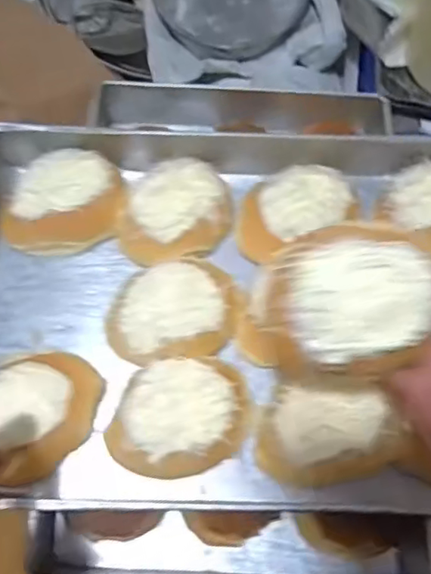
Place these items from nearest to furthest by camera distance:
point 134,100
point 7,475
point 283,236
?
point 7,475 → point 283,236 → point 134,100

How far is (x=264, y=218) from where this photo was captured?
535 mm

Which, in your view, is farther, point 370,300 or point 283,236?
point 283,236

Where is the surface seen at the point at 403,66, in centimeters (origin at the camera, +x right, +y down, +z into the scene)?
(33.7, -39.7, 100.5)

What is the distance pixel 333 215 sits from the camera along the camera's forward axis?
0.535 metres

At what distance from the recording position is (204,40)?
3.712ft

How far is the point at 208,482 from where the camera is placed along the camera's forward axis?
510mm

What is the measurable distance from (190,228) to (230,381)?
146mm

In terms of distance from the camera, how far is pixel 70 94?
1008mm

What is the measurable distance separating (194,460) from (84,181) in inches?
10.62

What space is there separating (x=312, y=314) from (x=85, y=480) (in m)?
0.285

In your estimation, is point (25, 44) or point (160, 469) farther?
point (25, 44)

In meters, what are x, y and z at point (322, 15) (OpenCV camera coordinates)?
(0.212, -0.538, 1.098)

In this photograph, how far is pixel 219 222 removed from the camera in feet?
1.782

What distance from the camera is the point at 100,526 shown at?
0.505 metres

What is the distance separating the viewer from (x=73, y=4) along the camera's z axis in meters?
1.300

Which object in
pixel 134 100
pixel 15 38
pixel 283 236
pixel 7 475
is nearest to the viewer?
pixel 7 475

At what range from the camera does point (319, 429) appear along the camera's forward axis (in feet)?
1.499

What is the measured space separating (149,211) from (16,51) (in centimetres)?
62.4

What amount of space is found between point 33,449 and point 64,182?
0.240 m

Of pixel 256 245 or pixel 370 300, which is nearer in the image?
pixel 370 300

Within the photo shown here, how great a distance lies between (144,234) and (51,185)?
0.329ft

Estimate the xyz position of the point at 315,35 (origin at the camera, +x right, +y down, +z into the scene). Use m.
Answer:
(0.201, -0.505, 1.113)
